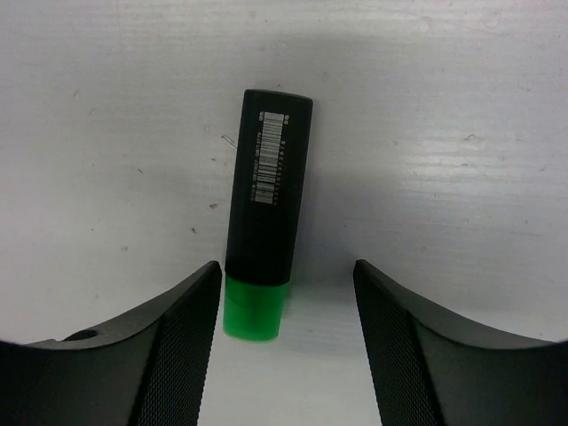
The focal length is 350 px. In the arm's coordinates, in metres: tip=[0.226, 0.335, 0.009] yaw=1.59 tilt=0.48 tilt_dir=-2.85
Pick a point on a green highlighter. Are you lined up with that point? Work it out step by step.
Green highlighter: at (266, 213)
Going straight down, the gripper lands at: (287, 260)
Error right in the picture ~ -0.005 m
Error up in the picture ~ 0.028 m
Picture right, in the arm's axes = (cos(yaw), sin(yaw)) = (cos(1.59), sin(1.59)) = (-0.019, 1.000)
Picture up, in the arm's axes = (-sin(yaw), cos(yaw)) = (-1.000, -0.019)
Move = error right * picture right + error up * picture up = -0.005 * (-0.019, 1.000) + 0.028 * (-1.000, -0.019) = (-0.028, -0.006) m
Goal = tip + move = (0.226, 0.335) + (-0.028, -0.006) = (0.198, 0.329) m
Length of the move = sqrt((-0.028)**2 + (-0.006)**2) = 0.029 m
Lined up (within 0.02 m)? 0.029 >= 0.02, so no
